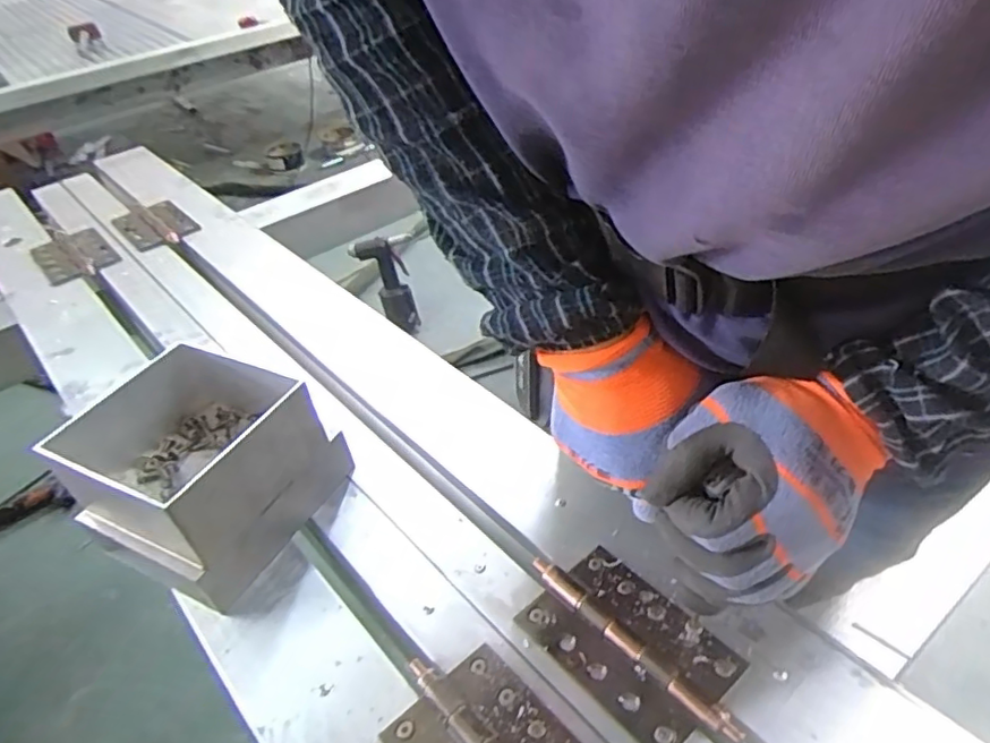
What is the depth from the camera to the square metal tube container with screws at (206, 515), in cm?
60.4
